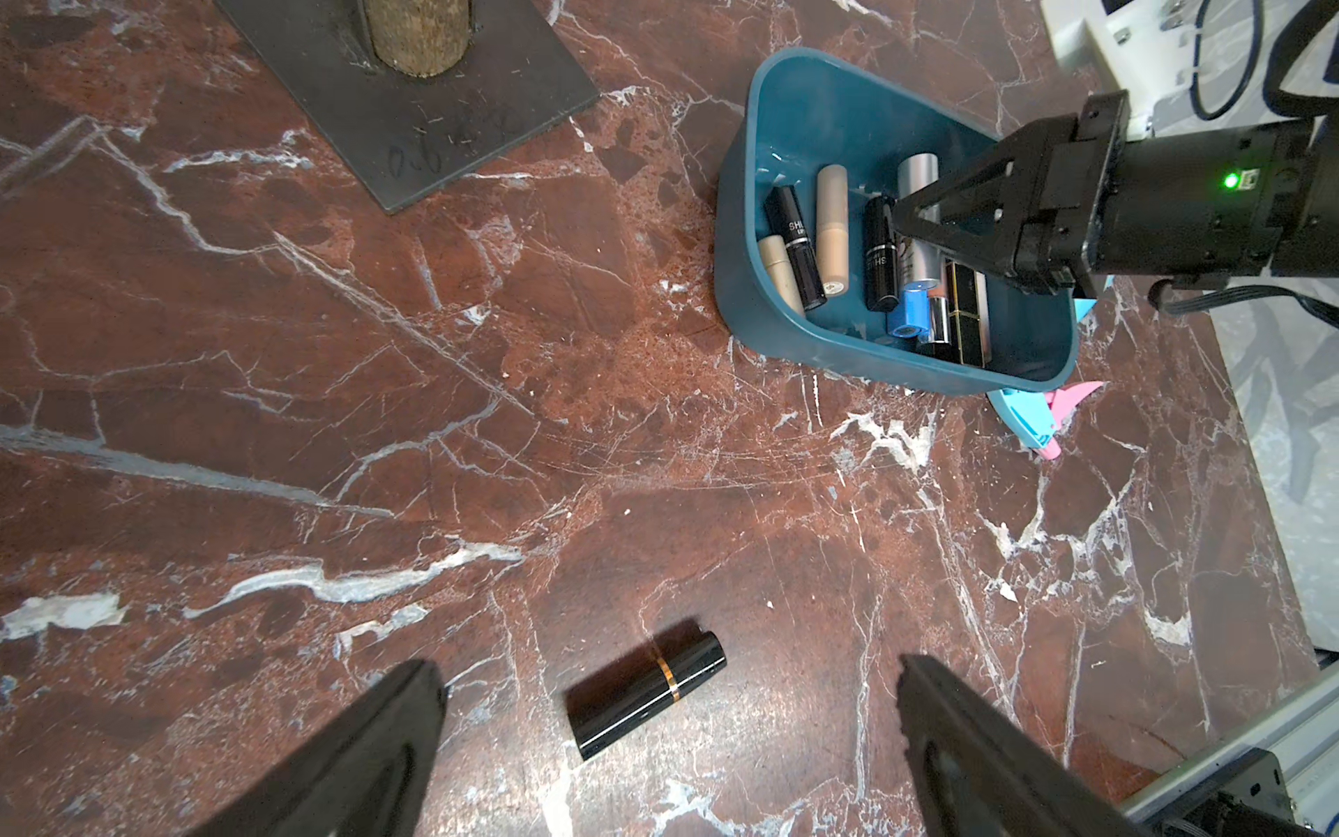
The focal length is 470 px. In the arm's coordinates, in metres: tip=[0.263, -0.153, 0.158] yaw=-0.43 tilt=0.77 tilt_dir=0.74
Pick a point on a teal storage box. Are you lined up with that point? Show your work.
Teal storage box: at (825, 114)
Going straight down, the gripper lands at: (559, 595)
Error right in the image ≈ 0.148 m
Error up in the image ≈ 0.270 m
Image right, in the arm's axes = (cos(yaw), sin(yaw)) = (cos(-0.43), sin(-0.43)) = (0.909, -0.417)
Image up, in the arm's axes = (-sin(yaw), cos(yaw)) = (0.417, 0.909)
Move = error right × image right + error up × image up = 0.148 × (0.909, -0.417) + 0.270 × (0.417, 0.909) = (0.247, 0.184) m
Goal = tip + move = (0.263, -0.153) + (0.247, 0.184) = (0.510, 0.031) m
Distance to move = √(0.247² + 0.184²) = 0.308 m
Lined up (within 0.02 m)? 0.308 ≥ 0.02, so no
